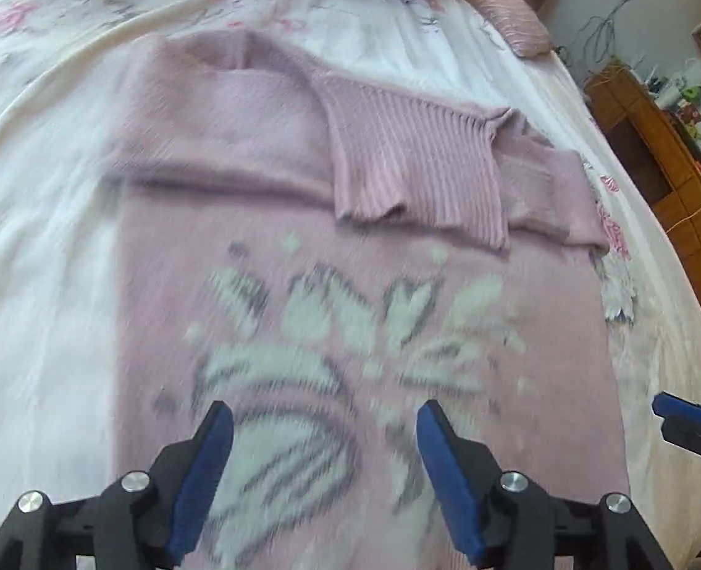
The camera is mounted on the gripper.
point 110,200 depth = 20 centimetres
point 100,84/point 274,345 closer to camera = point 274,345
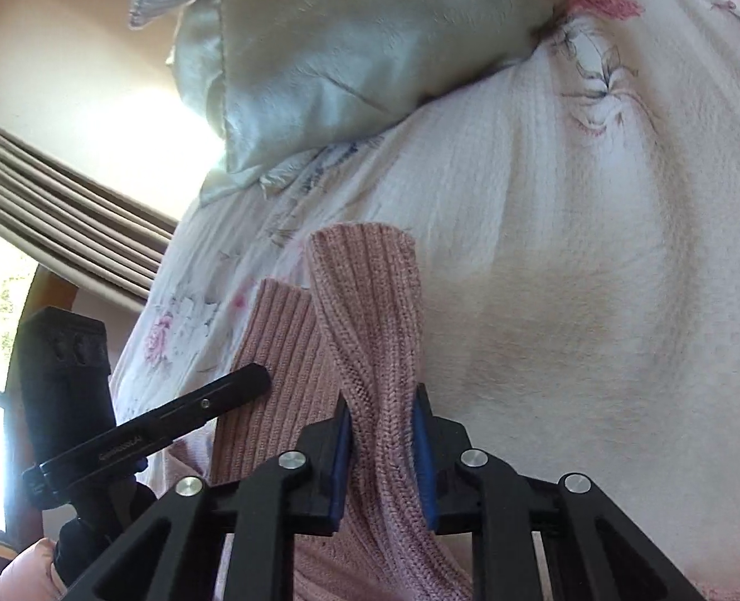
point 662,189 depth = 12 centimetres
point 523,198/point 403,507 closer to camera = point 403,507
